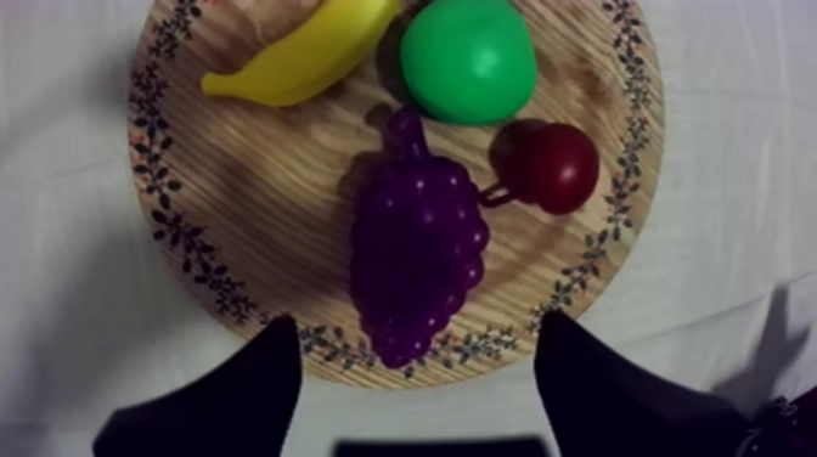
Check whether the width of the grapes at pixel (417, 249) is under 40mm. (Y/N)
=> N
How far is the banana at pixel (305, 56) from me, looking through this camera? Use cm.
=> 21.1cm
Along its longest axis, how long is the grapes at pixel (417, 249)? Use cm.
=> 12.9cm
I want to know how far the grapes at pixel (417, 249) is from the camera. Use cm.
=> 22.1cm
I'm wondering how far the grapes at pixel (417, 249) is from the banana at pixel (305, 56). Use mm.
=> 107mm
